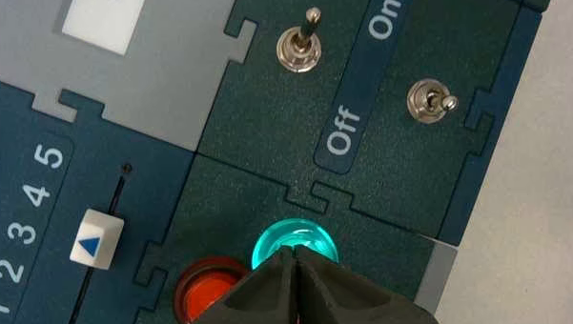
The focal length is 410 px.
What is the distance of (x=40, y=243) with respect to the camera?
5.80 inches

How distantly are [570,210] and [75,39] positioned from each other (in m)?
0.291

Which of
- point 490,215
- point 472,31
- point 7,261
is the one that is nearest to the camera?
point 7,261

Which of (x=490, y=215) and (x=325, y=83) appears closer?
(x=325, y=83)

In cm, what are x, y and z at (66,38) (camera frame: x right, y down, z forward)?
(-8.2, -4.6, 15.2)

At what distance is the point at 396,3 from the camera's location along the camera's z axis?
16.6 centimetres

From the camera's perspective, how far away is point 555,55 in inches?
10.48

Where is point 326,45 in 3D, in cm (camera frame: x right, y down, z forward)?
(1.5, -4.4, 16.2)

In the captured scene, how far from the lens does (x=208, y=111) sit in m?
0.157

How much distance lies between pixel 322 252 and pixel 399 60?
0.080 m

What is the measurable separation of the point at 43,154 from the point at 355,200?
11.9 centimetres

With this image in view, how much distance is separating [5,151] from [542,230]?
0.292 m

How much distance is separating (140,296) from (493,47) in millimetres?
168

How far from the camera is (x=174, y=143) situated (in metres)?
0.155

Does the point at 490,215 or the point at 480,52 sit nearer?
the point at 480,52

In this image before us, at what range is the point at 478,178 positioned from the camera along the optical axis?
168 mm

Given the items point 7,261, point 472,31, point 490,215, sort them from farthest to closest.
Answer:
point 490,215 > point 472,31 > point 7,261

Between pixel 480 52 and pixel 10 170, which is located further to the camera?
pixel 480 52

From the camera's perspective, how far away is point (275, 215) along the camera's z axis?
0.158 metres

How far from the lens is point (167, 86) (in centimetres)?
15.5

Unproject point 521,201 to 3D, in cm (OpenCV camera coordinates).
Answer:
(14.6, 2.5, 26.1)

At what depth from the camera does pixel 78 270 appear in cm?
14.9
